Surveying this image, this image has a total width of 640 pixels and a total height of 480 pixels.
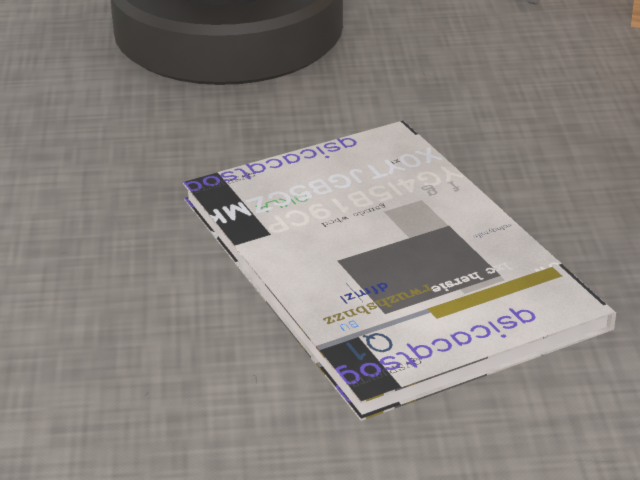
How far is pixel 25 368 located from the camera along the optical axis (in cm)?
59.4

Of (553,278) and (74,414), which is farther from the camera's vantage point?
(553,278)

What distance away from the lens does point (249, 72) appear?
0.773m

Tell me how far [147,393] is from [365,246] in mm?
121

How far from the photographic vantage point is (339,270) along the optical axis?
24.74 inches

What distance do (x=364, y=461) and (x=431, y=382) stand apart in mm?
47

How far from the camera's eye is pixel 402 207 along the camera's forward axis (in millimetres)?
667

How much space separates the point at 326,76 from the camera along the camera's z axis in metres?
0.786

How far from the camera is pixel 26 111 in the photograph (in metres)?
0.760

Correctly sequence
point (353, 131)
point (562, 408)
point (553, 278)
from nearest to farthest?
point (562, 408) < point (553, 278) < point (353, 131)

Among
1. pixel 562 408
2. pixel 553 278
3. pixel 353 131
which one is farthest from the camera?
pixel 353 131

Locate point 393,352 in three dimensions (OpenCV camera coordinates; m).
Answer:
(0.029, 0.044, 0.584)

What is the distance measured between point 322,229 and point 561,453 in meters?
0.159

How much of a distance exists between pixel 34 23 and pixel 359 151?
0.238 meters

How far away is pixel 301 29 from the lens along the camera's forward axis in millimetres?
774

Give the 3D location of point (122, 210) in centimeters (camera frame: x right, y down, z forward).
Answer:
(-9.1, -1.4, 68.5)

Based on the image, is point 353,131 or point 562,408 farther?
point 353,131

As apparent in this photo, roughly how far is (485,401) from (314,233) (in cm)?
12.0

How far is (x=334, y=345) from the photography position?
1.928 feet

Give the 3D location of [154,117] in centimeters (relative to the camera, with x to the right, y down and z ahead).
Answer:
(-8.4, -6.2, 75.3)

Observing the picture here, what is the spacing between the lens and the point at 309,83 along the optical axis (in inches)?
30.72

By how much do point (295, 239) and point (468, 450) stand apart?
14.0 centimetres
